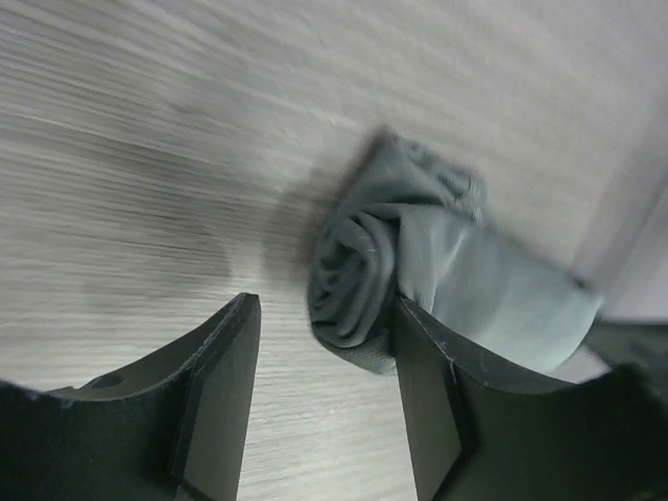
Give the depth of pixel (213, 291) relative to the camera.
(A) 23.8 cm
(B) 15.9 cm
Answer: B
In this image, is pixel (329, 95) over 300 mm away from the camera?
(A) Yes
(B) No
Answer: B
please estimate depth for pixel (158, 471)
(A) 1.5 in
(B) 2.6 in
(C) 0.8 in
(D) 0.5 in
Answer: B
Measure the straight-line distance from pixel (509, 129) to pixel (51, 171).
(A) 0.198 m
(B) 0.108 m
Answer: A
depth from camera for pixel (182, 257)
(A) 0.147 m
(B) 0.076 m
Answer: A
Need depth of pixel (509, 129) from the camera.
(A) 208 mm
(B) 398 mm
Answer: A
